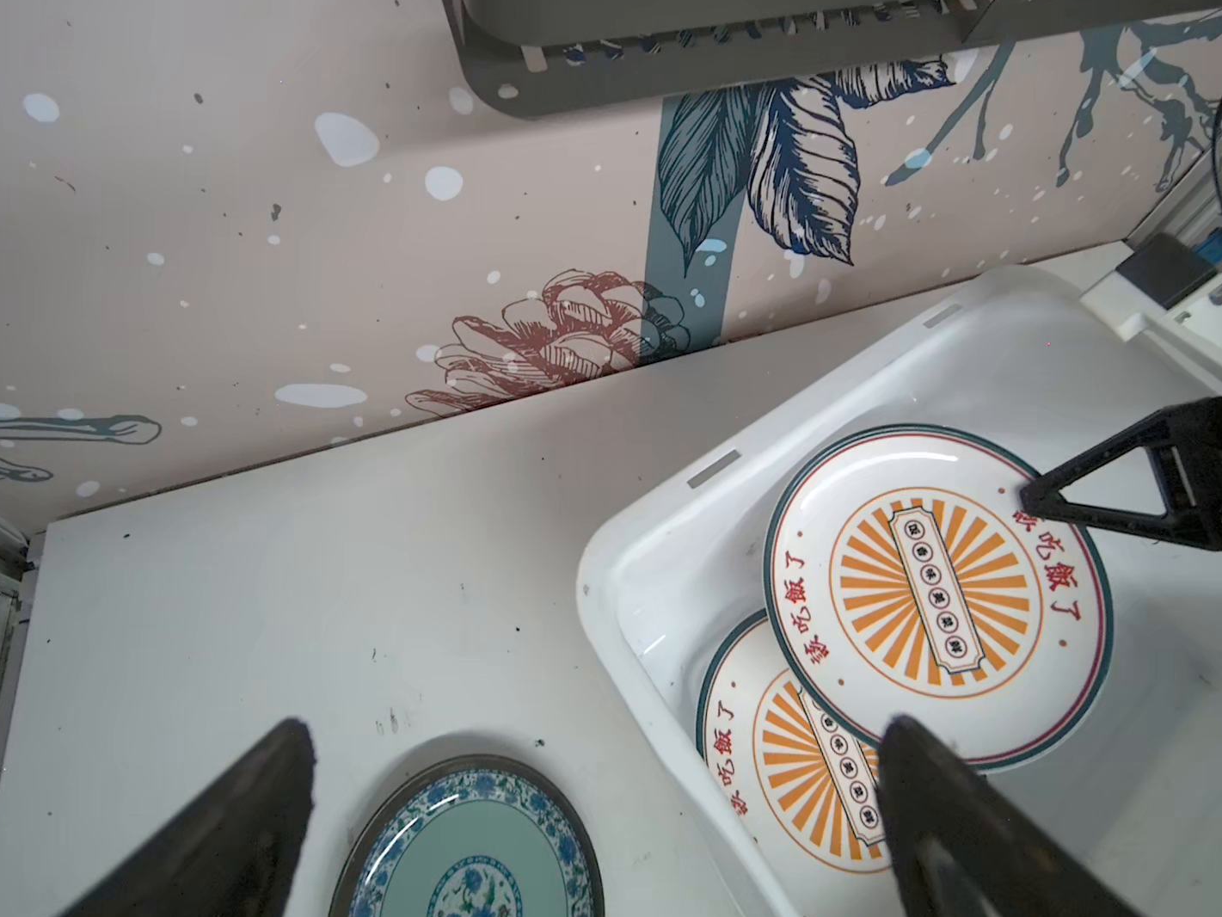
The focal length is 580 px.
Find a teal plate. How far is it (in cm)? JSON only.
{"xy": [473, 860], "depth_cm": 34.3}
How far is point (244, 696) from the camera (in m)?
0.390
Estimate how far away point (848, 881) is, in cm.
32.6
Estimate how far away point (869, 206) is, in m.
0.527
